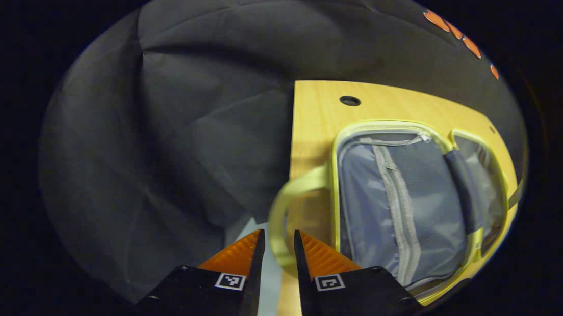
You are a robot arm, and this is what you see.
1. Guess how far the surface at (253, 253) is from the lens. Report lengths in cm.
Roughly 9.4 cm from the viewpoint.
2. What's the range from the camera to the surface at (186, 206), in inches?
Depth: 21.9 in.
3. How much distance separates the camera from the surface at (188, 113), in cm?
Its depth is about 42.8 cm.
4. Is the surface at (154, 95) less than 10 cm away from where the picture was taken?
nope
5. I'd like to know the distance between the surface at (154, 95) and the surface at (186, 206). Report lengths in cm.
Just about 48.8 cm.
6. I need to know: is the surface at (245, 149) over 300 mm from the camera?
yep
